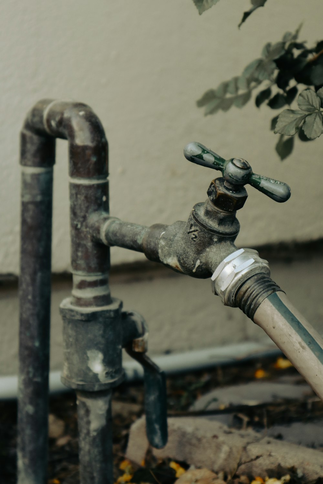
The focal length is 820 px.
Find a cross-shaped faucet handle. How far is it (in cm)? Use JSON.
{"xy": [237, 171], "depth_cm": 55.6}
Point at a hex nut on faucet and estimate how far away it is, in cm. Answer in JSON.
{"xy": [226, 196], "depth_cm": 57.1}
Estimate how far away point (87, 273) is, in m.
0.67
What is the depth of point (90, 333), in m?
0.66
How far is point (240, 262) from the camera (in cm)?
56.9
